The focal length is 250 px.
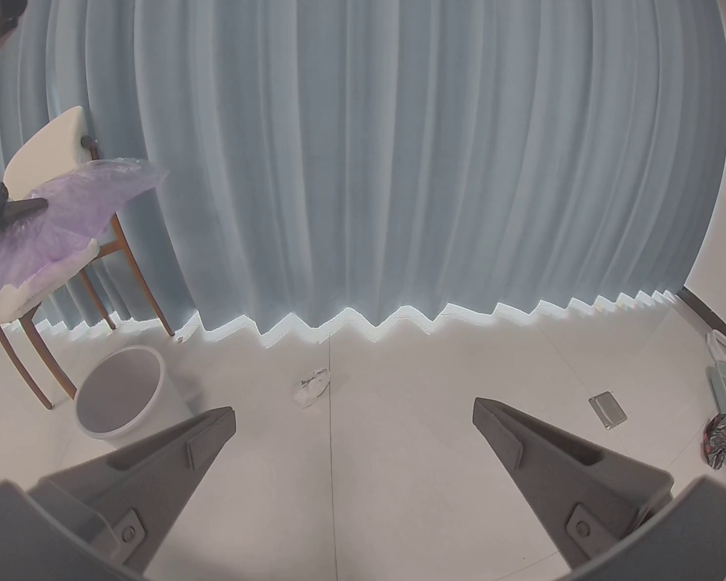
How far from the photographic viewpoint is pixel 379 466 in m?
0.491

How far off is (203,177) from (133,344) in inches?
27.13

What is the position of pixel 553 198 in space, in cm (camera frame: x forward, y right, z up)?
(64.0, 58.7, 28.1)

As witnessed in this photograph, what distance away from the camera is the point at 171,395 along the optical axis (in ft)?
1.353

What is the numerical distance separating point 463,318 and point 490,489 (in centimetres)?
58.0

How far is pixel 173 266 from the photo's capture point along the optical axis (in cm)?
73.0

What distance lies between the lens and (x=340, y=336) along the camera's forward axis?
0.830 m

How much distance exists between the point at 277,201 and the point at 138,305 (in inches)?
27.58

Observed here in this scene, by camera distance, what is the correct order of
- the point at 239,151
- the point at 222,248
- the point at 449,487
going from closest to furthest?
1. the point at 449,487
2. the point at 239,151
3. the point at 222,248

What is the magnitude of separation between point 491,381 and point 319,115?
831 millimetres

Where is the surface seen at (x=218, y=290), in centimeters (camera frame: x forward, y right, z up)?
(75.9, -47.4, -0.1)

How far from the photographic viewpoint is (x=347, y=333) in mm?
842

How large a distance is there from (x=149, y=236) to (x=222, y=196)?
1.069 feet

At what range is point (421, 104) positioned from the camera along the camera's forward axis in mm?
497

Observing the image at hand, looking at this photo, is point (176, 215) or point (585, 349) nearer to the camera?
point (176, 215)

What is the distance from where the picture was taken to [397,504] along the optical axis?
1.379 ft

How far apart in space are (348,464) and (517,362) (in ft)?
1.935

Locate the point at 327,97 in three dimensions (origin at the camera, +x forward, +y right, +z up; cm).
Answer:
(48.6, -8.0, 43.9)

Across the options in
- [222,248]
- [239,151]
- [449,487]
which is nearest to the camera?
[449,487]

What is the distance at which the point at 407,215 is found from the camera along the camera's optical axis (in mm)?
652

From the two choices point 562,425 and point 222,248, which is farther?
point 222,248

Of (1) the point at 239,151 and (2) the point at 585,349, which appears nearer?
(1) the point at 239,151

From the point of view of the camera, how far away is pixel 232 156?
50.7cm
